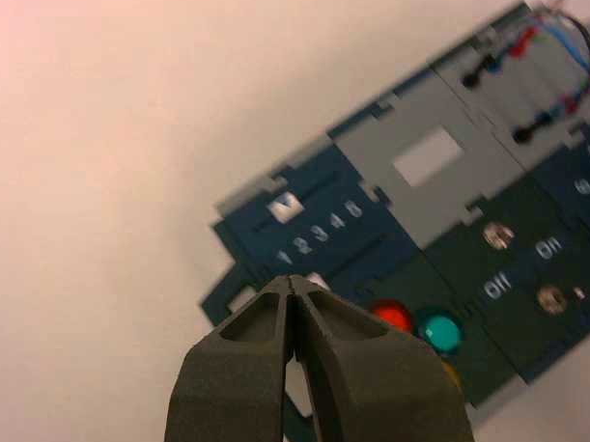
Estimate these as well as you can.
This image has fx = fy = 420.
Which has the lower depth value, the surface at (401, 372) or the surface at (474, 281)? Answer in JSON.
Answer:
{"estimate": "surface at (401, 372)"}
How much distance separates the camera from the surface at (387, 27) in centimetres? Answer in JSON.
Answer:
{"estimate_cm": 43.5}
Would the surface at (181, 338) be more than 60 cm from the camera in this shot? Answer in JSON.
Answer:
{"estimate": false}
Give me the range from the camera to the surface at (135, 103). Use centimetres. Answer in JSON.
Answer:
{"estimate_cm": 40.4}
